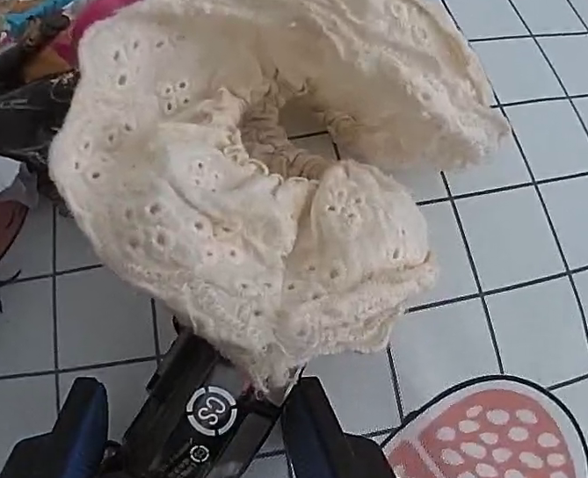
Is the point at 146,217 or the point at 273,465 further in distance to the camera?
the point at 273,465

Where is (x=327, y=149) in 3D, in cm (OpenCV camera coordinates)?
(1.0, -2.7, 16.1)

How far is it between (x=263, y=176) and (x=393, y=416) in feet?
0.227

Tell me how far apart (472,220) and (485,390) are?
0.157 feet

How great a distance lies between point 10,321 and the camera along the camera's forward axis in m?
0.141

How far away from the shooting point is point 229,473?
0.107 meters

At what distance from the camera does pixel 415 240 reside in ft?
0.359

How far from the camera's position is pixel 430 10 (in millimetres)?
113

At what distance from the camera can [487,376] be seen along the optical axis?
13.2cm

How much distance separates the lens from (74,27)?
0.451 ft

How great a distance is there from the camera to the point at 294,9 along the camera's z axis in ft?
0.340

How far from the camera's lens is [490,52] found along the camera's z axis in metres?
0.177

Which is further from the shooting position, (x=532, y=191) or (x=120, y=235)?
(x=532, y=191)

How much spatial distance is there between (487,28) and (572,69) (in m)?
0.035

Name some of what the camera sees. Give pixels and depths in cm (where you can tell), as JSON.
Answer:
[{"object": "cream lace scrunchie", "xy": [252, 157]}, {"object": "black toy car", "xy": [182, 447], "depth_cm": 9.7}]

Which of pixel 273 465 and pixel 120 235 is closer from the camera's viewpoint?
pixel 120 235

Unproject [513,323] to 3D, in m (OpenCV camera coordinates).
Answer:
(0.061, 0.022, 0.138)
